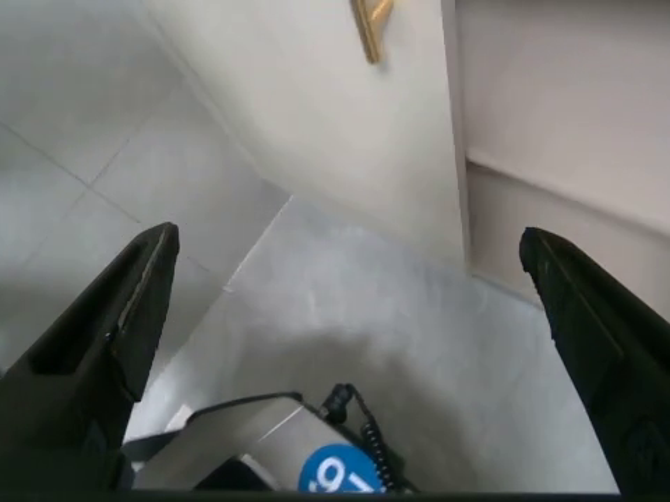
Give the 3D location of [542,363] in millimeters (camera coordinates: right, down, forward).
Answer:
(320, 174, 720)

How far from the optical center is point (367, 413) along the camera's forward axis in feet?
2.190

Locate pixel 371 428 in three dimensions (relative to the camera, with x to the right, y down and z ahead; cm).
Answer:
(5.1, 24.7, 64.0)

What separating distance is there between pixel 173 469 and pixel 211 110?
0.545 metres

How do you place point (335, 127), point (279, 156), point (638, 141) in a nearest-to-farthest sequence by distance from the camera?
point (638, 141)
point (335, 127)
point (279, 156)

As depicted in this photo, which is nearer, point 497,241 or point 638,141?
point 638,141

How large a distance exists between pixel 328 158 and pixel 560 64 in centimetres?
29.1

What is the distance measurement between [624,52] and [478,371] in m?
0.503

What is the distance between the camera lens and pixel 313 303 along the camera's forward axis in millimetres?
873

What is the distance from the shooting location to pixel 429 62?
32.9 cm

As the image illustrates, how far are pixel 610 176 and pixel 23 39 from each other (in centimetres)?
58.0

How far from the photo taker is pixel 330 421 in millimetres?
662

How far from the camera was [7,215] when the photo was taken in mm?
559

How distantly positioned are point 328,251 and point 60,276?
459mm

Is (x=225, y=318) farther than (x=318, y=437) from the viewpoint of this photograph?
Yes

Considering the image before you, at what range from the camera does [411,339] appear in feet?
2.605

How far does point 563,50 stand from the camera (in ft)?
1.354

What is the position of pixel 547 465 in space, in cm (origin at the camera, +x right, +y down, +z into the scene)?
(30.5, 30.7, 66.7)

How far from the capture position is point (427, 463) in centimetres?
71.9

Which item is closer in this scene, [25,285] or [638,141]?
[638,141]

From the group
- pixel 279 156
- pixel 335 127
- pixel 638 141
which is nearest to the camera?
pixel 638 141

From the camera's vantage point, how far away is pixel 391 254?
861mm

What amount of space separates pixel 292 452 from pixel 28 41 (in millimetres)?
596
